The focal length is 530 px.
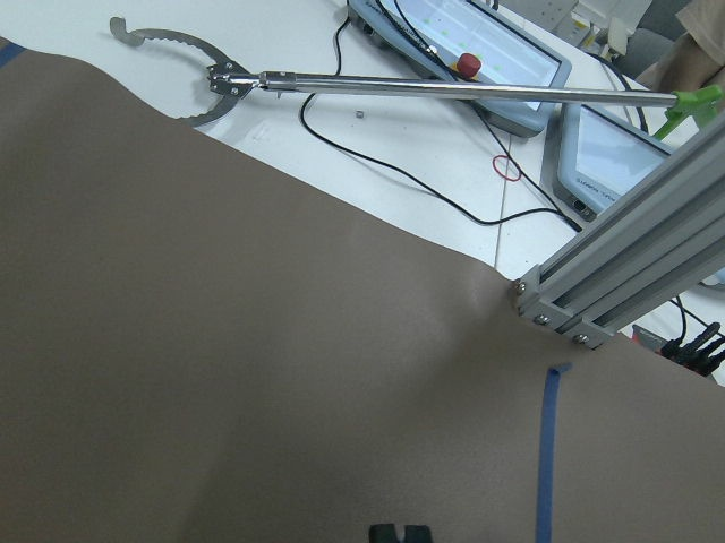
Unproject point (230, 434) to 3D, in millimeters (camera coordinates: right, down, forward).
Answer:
(-64, 78, 254)

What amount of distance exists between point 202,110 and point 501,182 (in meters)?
0.345

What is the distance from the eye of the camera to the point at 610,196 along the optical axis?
645 millimetres

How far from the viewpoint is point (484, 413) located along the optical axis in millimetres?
315

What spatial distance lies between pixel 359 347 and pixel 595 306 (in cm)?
15.7

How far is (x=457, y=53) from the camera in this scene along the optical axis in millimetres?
691

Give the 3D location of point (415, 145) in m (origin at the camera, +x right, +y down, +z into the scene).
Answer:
(0.060, -0.149, 0.606)

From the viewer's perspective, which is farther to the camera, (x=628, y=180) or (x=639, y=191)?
(x=628, y=180)

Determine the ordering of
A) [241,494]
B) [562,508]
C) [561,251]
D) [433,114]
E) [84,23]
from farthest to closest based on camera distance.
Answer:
[433,114] > [84,23] > [561,251] > [562,508] > [241,494]

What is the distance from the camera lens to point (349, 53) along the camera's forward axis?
0.654 m

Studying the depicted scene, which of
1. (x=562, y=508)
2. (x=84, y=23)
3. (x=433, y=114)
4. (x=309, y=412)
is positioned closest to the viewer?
(x=309, y=412)

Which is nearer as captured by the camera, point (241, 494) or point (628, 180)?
point (241, 494)

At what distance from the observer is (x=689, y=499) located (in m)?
0.339

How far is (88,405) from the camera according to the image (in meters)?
0.238

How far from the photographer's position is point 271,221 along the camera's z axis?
333 mm

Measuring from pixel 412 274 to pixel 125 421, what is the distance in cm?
19.4

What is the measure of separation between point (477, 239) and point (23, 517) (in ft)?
1.495

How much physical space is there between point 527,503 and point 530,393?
69 millimetres

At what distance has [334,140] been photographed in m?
0.560

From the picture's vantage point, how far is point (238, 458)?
0.820 feet

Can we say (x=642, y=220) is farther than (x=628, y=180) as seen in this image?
No

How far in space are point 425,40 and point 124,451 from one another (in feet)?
1.981

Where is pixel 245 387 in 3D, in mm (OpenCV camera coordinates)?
(-60, 58, 270)
